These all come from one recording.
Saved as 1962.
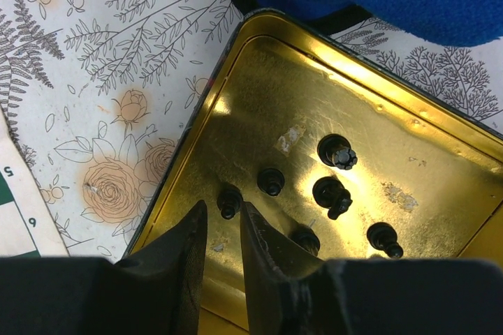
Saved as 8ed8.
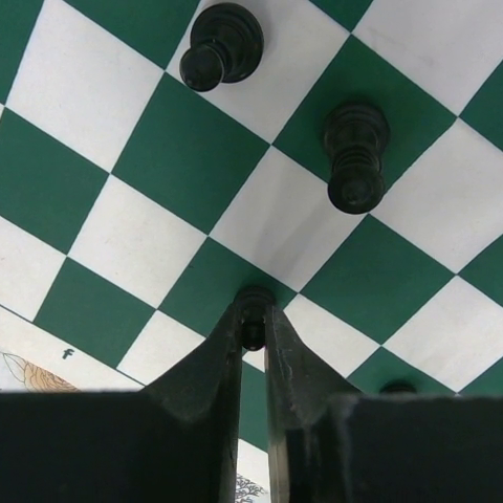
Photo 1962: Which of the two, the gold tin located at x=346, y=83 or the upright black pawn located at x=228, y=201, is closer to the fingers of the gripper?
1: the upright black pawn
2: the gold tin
1: the upright black pawn
